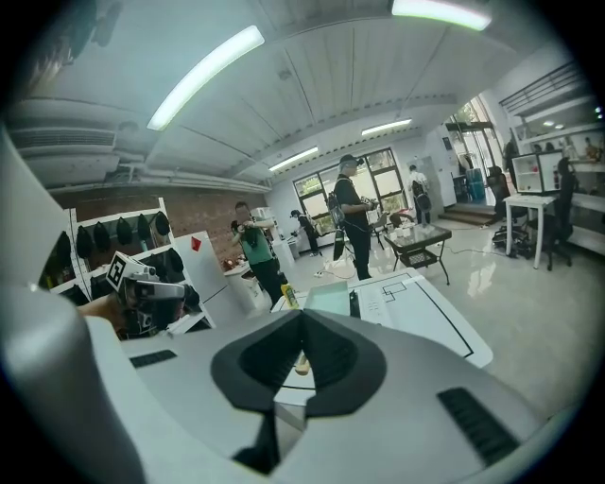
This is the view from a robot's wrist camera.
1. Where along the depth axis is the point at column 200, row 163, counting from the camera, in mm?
The camera is 2132 mm from the point at column 200, row 163.
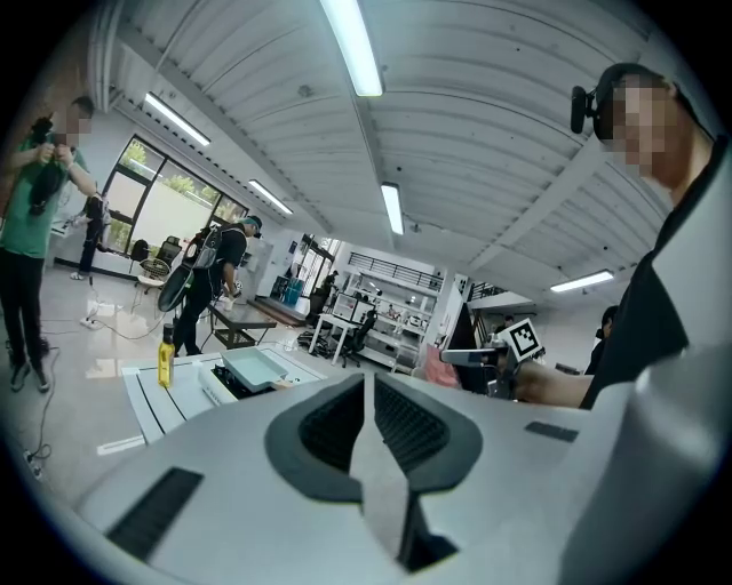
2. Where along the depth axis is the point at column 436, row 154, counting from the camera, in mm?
The camera is 1418 mm from the point at column 436, row 154.
